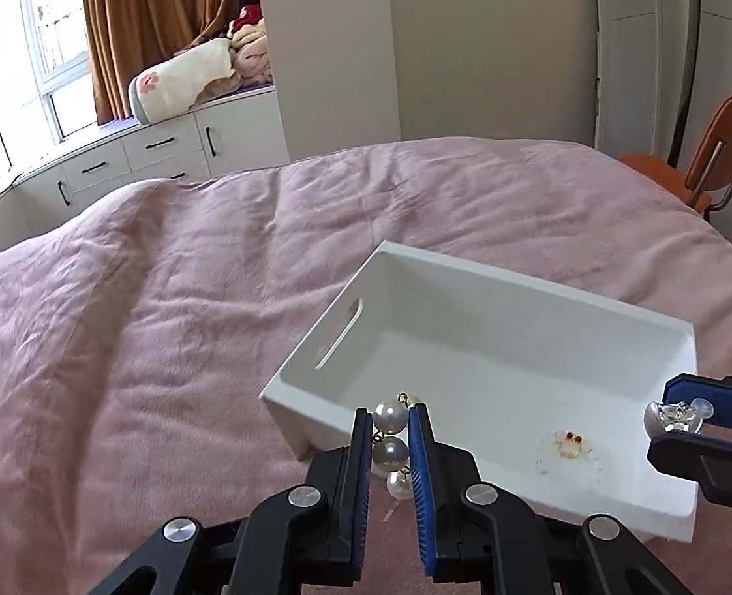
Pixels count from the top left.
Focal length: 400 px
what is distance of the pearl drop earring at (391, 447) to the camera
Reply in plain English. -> I'd say 0.116 m.
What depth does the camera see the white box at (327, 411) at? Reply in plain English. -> Roughly 0.240 m.
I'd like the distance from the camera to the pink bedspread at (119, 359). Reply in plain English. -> The camera is 0.396 m from the pink bedspread at (119, 359).
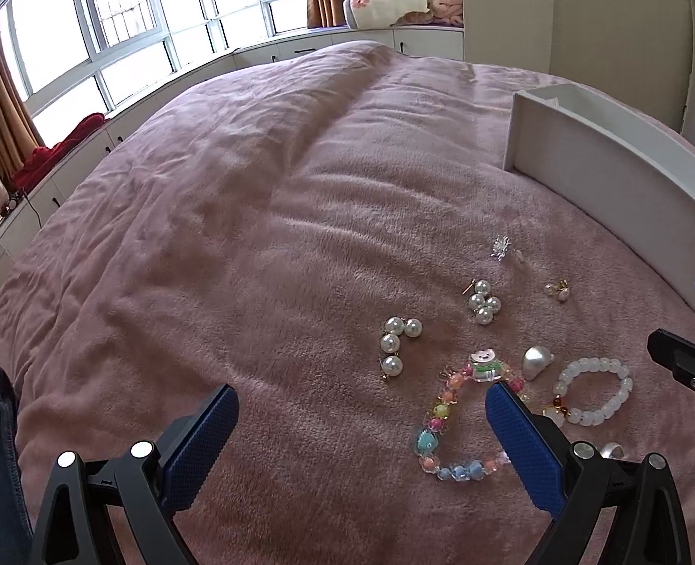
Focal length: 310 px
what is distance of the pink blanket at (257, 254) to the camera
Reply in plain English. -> I'd say 0.235 m.
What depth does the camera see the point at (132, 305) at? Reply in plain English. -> Roughly 0.206 m.
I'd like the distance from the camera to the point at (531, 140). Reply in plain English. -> The camera is 0.258 m from the point at (531, 140).
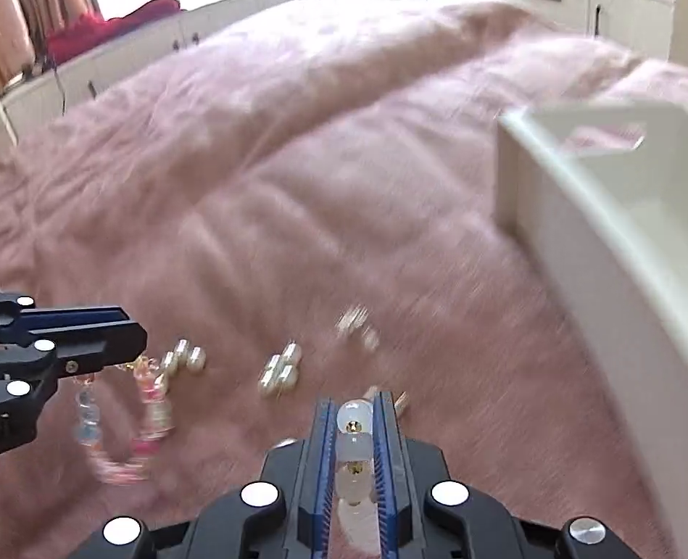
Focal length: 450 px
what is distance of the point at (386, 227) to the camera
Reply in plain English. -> I'd say 0.331 m.
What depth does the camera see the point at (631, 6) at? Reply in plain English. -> Roughly 1.083 m.
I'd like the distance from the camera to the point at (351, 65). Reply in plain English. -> The camera is 0.507 m from the point at (351, 65).
